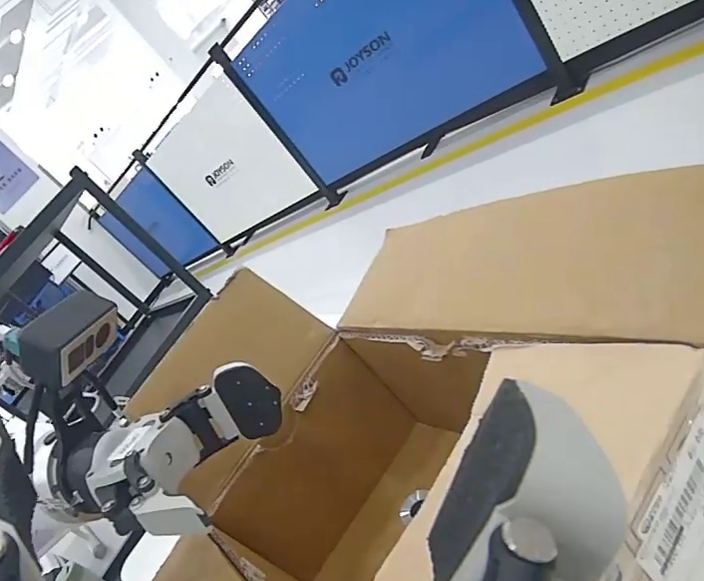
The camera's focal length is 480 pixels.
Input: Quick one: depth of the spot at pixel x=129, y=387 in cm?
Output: Roughly 87.0 cm.
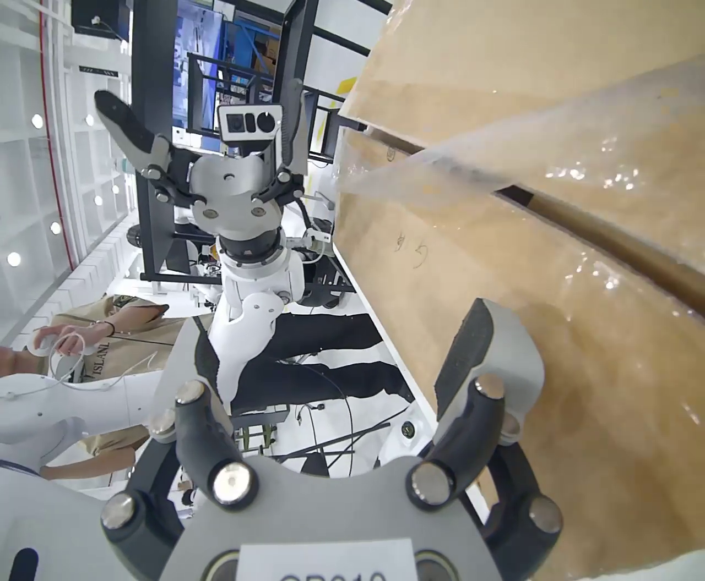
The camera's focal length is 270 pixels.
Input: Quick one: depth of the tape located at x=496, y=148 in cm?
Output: Roughly 9.6 cm.
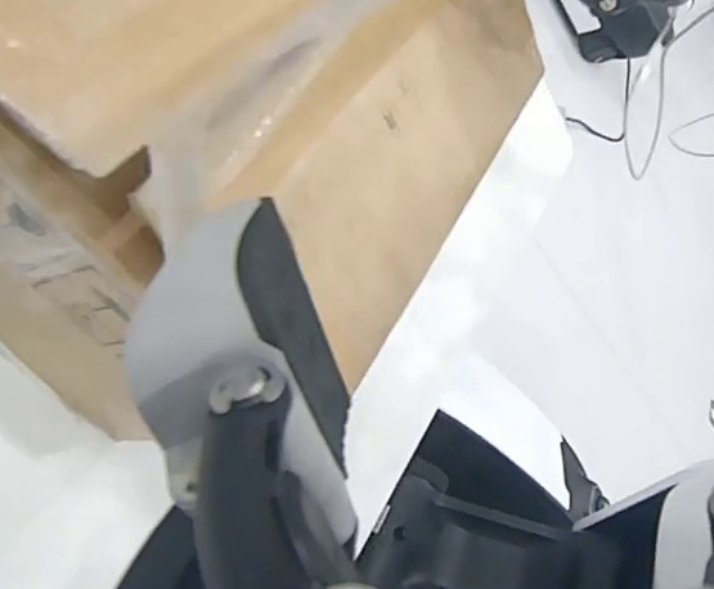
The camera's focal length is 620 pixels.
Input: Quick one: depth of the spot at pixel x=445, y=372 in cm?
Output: Roughly 55.0 cm.
